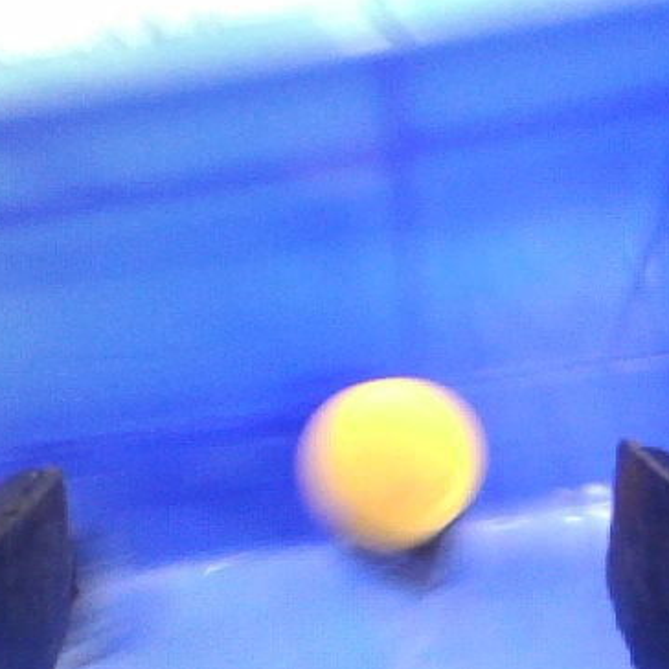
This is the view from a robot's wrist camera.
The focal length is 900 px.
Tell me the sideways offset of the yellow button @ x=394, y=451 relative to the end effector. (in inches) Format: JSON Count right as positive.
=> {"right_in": 0.6}
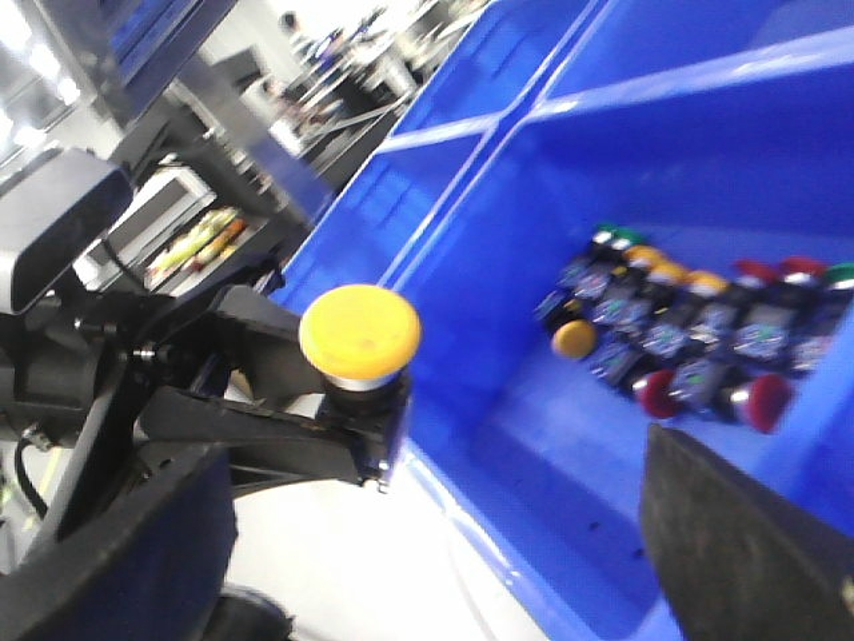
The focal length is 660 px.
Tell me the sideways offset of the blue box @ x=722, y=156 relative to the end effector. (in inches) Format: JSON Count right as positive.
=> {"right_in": 8.4}
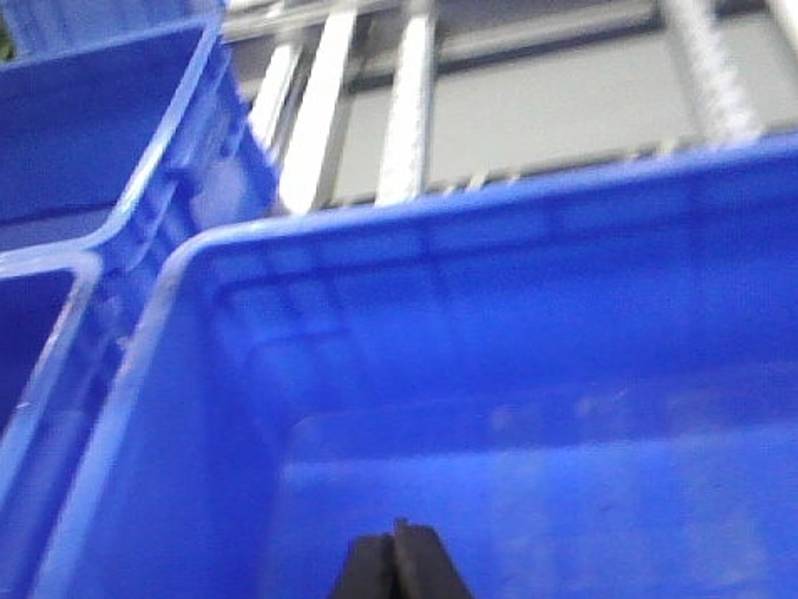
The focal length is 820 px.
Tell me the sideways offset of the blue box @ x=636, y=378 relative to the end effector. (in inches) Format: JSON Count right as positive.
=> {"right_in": 6.1}
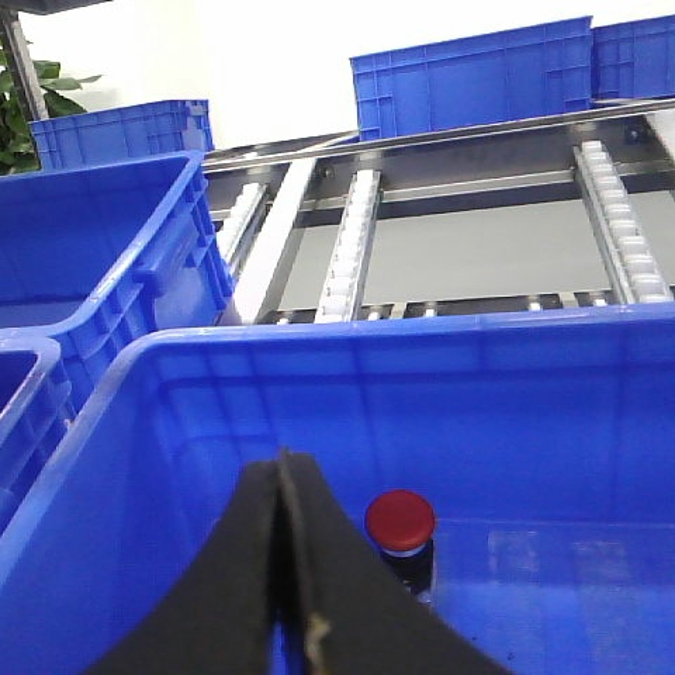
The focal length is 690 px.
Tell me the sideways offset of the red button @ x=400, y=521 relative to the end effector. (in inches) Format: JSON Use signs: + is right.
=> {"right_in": 2.8}
